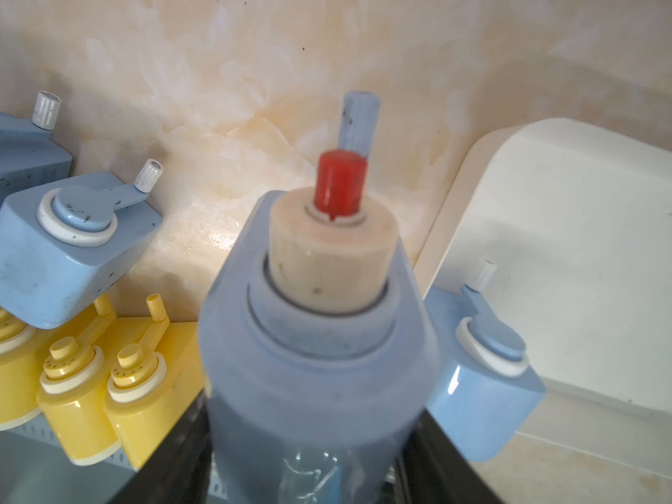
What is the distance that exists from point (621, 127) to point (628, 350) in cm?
16.2

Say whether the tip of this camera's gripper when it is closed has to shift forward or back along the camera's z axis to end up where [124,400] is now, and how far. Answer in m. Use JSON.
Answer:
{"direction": "forward", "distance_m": 0.068}

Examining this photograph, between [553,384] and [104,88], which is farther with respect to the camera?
[553,384]

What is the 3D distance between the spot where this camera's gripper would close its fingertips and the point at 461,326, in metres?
0.114

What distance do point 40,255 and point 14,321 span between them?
0.080 metres

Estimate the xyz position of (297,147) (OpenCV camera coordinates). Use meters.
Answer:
(-0.026, -0.065, 0.183)

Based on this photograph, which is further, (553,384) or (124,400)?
(553,384)

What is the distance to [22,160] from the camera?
5.80 inches

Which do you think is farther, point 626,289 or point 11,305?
point 626,289

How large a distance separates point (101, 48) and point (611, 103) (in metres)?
0.306

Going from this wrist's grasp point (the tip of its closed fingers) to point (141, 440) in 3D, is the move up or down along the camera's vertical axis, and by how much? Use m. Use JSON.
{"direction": "down", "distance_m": 0.066}

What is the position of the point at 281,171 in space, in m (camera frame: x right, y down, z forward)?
(-0.039, -0.052, 0.189)

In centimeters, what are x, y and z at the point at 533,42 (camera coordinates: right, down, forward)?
(10.7, -10.7, 16.6)

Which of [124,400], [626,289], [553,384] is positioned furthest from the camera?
[553,384]

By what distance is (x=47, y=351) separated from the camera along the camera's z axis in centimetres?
17.8

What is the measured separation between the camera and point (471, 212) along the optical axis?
0.664ft

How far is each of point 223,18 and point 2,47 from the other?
149 millimetres

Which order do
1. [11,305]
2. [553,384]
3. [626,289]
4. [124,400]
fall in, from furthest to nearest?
[553,384], [626,289], [124,400], [11,305]

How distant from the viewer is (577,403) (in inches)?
10.46

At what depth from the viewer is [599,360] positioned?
0.253 m

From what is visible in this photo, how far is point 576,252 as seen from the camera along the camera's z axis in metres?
0.216

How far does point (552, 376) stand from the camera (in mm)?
259

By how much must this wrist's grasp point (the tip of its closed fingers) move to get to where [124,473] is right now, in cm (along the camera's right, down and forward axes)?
(-25.4, 21.1, 23.3)

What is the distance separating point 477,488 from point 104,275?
0.195 metres

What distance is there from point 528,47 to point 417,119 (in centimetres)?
6.4

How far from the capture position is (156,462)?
0.200 ft

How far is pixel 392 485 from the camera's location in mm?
275
